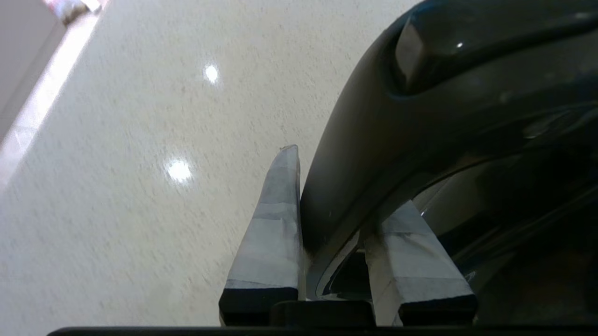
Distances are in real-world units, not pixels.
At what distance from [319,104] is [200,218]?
0.198 m

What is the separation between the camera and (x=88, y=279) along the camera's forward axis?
0.959ft

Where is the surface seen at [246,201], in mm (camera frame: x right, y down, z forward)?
(-56, 33, 328)

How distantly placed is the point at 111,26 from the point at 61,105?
0.135 meters

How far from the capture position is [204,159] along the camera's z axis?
34.5 centimetres

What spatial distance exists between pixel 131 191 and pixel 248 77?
7.80 inches

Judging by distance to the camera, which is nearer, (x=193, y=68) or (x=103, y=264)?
(x=103, y=264)

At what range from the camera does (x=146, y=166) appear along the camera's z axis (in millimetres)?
339

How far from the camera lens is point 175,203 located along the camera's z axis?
324mm

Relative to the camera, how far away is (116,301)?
0.286 m

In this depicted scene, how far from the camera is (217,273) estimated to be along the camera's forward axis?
299 mm

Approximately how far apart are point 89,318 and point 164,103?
242 mm

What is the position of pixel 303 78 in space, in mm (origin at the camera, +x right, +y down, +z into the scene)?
(8, -122, 397)

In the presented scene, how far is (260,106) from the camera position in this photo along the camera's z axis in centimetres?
37.8

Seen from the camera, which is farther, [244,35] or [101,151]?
[244,35]

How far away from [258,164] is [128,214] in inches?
5.77

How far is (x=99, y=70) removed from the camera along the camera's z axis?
387 mm

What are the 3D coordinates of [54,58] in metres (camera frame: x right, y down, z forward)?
(-1.149, -0.532, 1.419)

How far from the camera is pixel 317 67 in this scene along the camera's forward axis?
40.5 centimetres

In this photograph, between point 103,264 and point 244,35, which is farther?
point 244,35

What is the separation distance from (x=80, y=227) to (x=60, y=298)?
69 mm
